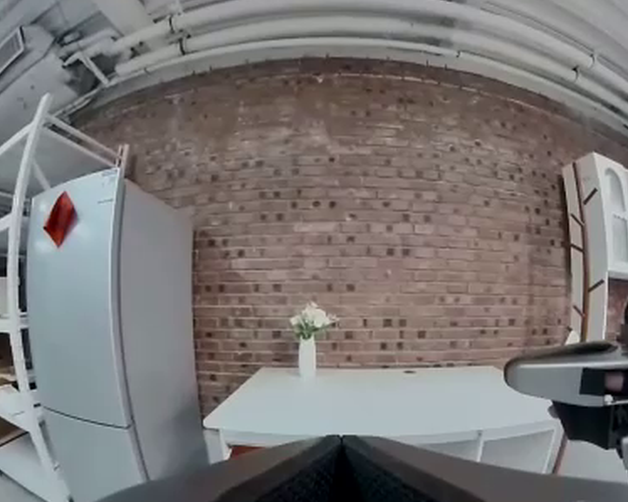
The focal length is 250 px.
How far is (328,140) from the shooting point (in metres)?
1.381

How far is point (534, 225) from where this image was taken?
1.205 metres

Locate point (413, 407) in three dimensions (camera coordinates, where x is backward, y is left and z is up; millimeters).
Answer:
(-694, -332, -512)

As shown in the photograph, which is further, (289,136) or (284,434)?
(289,136)

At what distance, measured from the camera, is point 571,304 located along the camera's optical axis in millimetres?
1080

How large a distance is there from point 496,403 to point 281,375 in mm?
906

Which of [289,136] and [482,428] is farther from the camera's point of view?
[289,136]

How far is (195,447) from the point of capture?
3.293 ft

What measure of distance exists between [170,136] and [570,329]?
2744 mm

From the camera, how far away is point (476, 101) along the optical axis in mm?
1373

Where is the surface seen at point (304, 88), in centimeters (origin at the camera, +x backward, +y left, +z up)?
(-146.2, 6.9, 97.2)

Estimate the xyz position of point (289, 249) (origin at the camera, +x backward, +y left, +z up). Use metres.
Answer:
(-1.294, 0.122, 0.010)

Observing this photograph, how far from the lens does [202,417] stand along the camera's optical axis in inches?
46.65

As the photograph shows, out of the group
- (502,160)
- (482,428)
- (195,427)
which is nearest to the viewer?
(482,428)

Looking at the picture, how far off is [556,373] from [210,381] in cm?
146.4

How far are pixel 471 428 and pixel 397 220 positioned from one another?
3.267 feet

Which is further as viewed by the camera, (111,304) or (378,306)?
(378,306)

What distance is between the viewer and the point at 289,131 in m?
1.411

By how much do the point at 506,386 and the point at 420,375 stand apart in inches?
15.39

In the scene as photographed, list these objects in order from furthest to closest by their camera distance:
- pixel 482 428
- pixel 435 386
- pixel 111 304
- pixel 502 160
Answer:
pixel 502 160 > pixel 435 386 > pixel 111 304 > pixel 482 428

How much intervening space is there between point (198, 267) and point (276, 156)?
2.347ft

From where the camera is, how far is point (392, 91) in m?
1.415

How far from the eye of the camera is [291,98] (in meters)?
1.455
